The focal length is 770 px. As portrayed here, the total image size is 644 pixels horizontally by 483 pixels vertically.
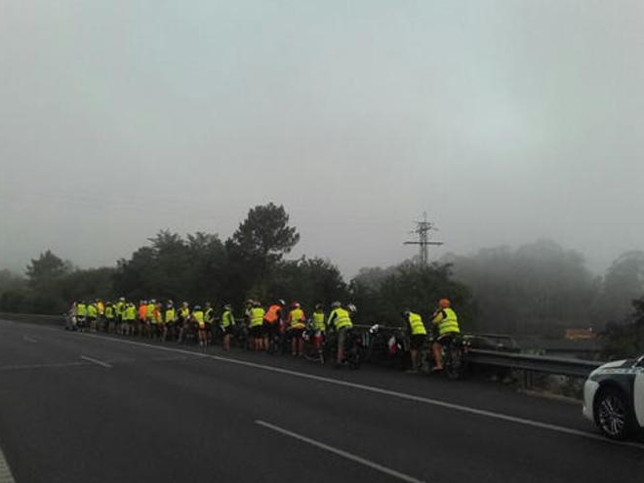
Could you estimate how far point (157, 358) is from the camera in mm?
22126

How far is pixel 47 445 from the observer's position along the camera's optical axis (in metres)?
9.26

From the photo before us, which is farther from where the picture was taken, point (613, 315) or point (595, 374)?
point (613, 315)

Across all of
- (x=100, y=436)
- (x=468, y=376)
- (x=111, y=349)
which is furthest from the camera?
(x=111, y=349)

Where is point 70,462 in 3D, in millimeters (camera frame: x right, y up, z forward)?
(-2687, -2364, 8367)

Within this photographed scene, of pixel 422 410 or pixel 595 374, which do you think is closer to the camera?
pixel 595 374

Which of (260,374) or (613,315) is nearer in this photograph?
(260,374)

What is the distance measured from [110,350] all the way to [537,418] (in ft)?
57.3

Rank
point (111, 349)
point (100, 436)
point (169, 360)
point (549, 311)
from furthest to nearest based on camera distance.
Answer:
point (549, 311), point (111, 349), point (169, 360), point (100, 436)

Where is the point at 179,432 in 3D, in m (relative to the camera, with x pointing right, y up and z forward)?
(-1.83, -2.46, 9.96)

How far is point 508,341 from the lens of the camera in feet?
68.4

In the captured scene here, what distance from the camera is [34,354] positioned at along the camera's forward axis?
23.9m

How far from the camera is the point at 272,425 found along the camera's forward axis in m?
10.4

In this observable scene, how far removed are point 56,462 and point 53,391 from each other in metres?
6.42

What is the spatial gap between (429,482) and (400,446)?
1761 mm

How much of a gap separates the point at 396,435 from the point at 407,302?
6615 cm

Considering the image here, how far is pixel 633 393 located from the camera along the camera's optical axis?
359 inches

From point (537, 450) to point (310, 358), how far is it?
46.1 feet

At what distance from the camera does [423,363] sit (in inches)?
754

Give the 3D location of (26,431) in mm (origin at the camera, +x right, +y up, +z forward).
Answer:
(-3835, -2478, 10197)

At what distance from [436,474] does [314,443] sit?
2.05 meters

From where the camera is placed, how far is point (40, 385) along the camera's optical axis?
15.3 m

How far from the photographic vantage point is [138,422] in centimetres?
1079
